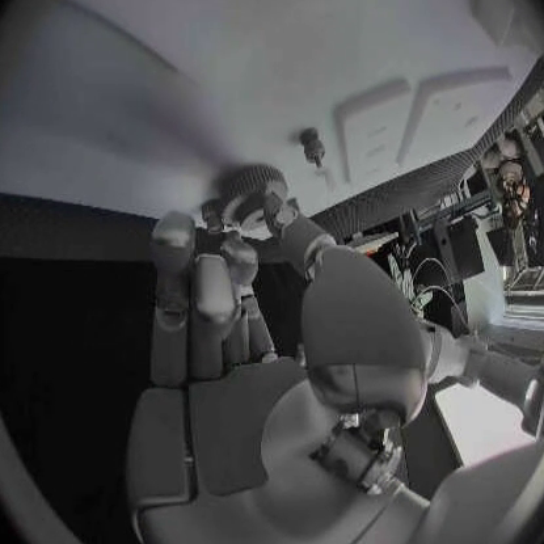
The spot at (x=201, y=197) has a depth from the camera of 14 cm.
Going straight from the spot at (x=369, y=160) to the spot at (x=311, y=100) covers 10 cm.
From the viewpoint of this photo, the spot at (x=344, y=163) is 15 cm away.
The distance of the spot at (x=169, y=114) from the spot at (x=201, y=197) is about 8 cm.
